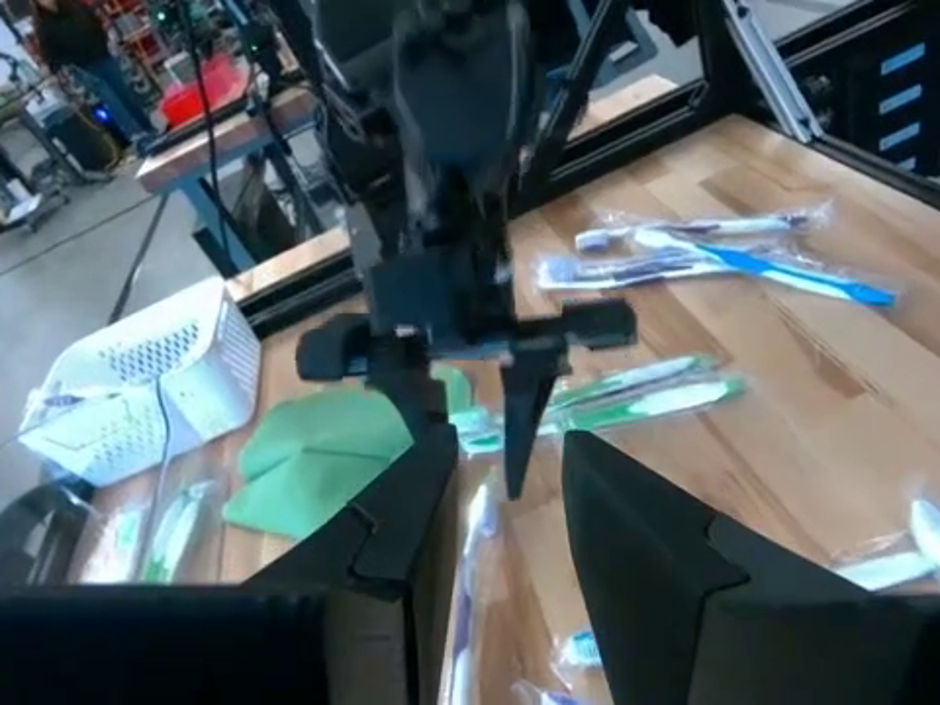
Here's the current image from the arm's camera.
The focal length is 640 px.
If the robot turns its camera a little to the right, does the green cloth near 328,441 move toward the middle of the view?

No

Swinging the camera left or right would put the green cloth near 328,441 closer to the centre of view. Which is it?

Left

